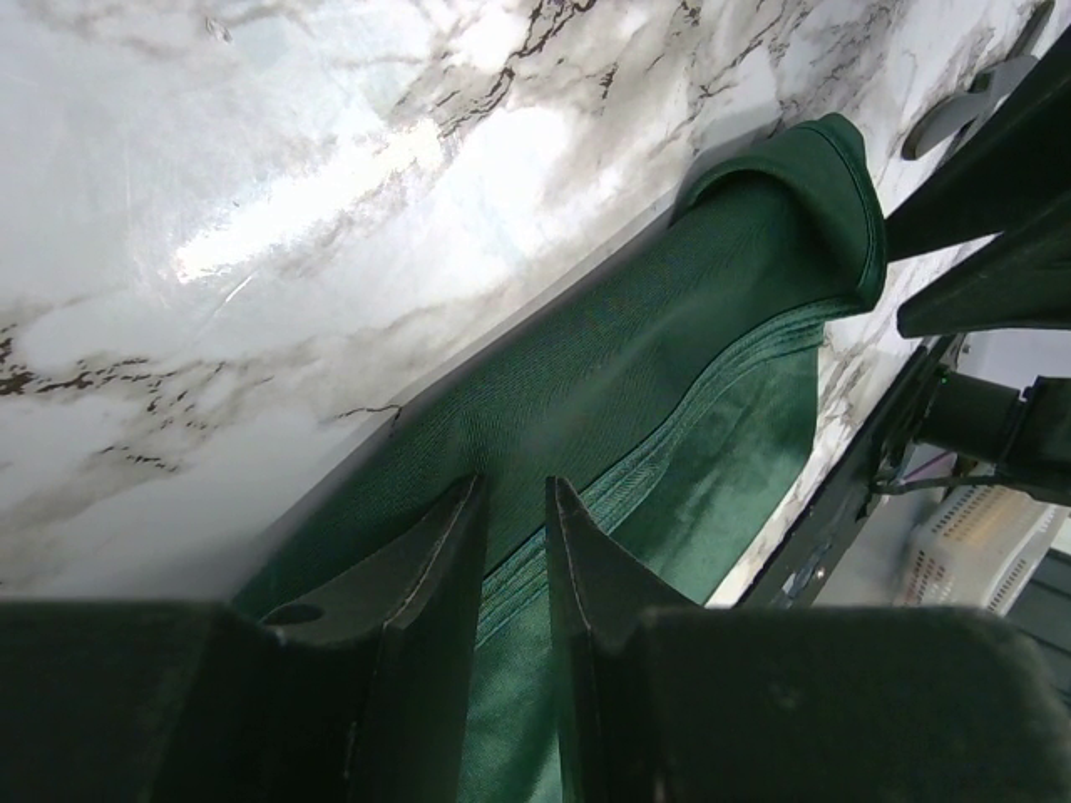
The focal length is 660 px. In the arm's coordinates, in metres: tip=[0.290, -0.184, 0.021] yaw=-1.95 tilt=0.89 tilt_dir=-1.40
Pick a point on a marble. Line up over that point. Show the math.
Marble: pixel (276, 208)
Where the gripper would land: (498, 484)
Error right in the picture: about -0.040 m
Error up in the picture: about 0.067 m
Picture right, in the arm's axes = (cos(yaw), sin(yaw)) = (cos(-1.95), sin(-1.95)) = (-0.370, -0.929)
Picture up, in the arm's axes = (-sin(yaw), cos(yaw)) = (0.929, -0.370)
Move = error right * picture right + error up * picture up = -0.040 * (-0.370, -0.929) + 0.067 * (0.929, -0.370) = (0.077, 0.012) m
New position = tip + move = (0.290, -0.184) + (0.077, 0.012) = (0.367, -0.172) m
Distance to move = sqrt(0.077^2 + 0.012^2) = 0.078 m
Lined up before moving (within 0.02 m)? 0.078 >= 0.02, so no
